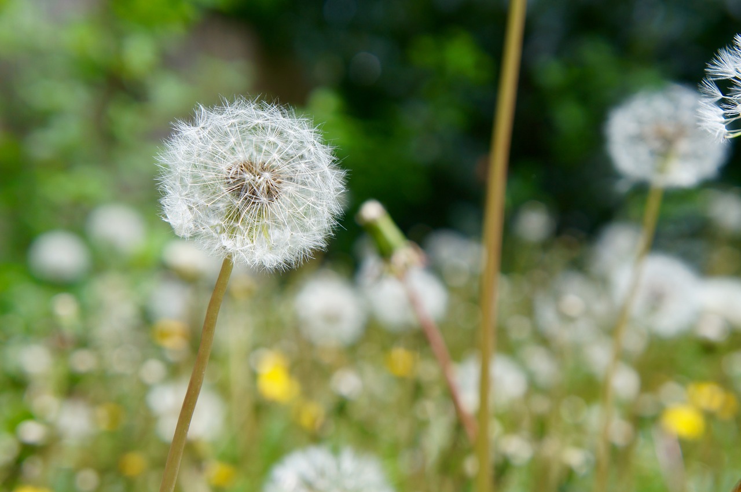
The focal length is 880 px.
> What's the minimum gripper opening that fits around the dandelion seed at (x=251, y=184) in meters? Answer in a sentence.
Measured across, the dandelion seed at (x=251, y=184) comes to 0.046m.
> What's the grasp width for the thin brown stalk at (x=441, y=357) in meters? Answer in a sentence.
A gripper closing on the thin brown stalk at (x=441, y=357) needs an opening of about 0.004m.
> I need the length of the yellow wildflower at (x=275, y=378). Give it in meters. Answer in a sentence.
A ruler laid along the yellow wildflower at (x=275, y=378) would read about 0.029m.
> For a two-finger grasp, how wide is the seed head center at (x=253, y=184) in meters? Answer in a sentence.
The span of the seed head center at (x=253, y=184) from edge to edge is 0.013m.
